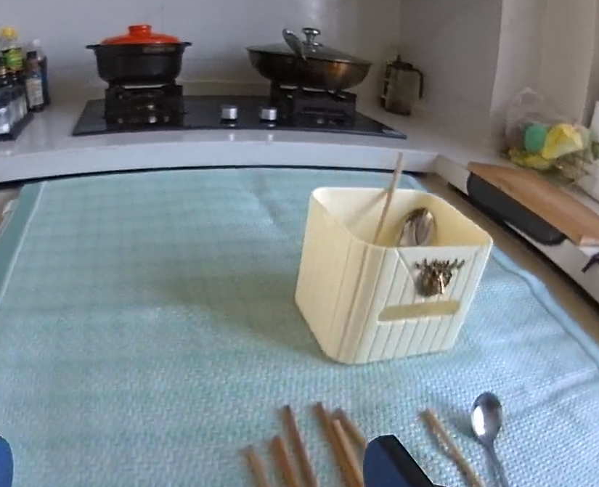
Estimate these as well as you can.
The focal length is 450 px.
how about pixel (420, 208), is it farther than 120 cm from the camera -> No.
